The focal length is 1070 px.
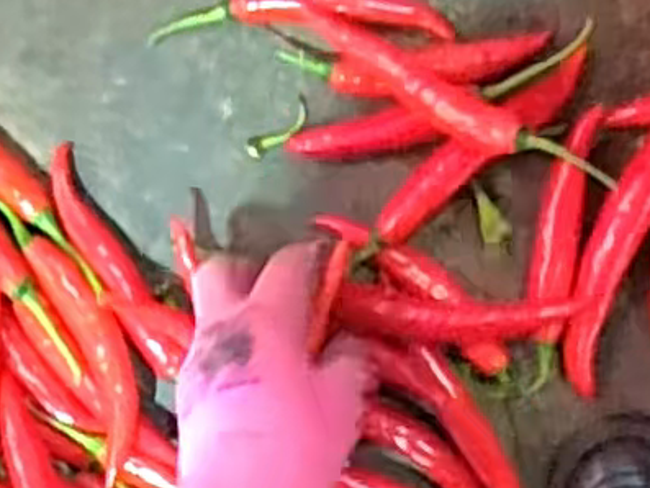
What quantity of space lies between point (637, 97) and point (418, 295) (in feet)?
0.45

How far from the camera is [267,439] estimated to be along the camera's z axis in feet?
1.32

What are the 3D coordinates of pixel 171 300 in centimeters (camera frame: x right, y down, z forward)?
(-7.4, 2.7, 51.9)

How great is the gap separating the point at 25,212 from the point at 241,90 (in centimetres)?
11.8

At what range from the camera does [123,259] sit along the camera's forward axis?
523 mm

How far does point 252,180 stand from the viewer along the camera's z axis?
1.719ft

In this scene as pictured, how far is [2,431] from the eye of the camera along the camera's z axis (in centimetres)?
50.9

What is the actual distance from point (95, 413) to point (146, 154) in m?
0.13

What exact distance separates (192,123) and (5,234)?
0.338ft

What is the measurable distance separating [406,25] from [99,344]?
209mm

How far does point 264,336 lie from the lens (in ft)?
1.40

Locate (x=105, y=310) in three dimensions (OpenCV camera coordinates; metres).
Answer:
(-0.104, 0.032, 0.509)

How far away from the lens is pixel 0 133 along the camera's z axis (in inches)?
20.82

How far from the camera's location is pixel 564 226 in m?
0.49

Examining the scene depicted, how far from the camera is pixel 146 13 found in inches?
20.52

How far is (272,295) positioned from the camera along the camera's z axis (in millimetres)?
438

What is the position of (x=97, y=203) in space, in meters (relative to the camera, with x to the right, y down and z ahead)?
(-0.112, -0.019, 0.530)
